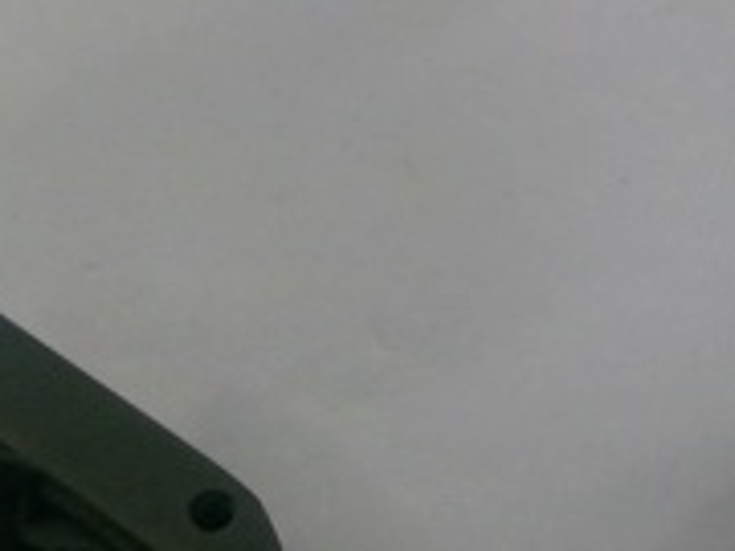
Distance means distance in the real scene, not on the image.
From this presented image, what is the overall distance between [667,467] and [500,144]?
1.62 inches

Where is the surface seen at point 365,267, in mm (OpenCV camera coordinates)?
(0, -1, 95)

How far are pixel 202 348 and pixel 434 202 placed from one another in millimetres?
29

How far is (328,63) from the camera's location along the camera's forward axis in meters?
0.11

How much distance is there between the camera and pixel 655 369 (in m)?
0.09

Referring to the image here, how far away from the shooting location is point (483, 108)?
104 mm

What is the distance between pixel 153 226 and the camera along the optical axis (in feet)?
0.33

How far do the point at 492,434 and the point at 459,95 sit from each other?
4.1 cm

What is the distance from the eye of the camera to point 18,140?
4.13 inches

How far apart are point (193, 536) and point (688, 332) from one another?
0.177 feet

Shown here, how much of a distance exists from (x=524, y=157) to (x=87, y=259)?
0.05 metres

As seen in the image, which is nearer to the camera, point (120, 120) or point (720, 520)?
point (720, 520)

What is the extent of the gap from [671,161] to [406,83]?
0.105 ft

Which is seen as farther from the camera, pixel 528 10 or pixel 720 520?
pixel 528 10

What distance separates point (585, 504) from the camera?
8.2 cm

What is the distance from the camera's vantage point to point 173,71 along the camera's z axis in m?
0.11

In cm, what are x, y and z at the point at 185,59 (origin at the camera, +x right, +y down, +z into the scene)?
(-2.0, -2.4, 10.9)

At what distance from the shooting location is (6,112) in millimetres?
107

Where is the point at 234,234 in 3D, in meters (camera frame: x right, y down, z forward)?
(-0.013, -0.004, 0.098)

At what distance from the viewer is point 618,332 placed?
90mm

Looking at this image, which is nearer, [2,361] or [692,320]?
[2,361]
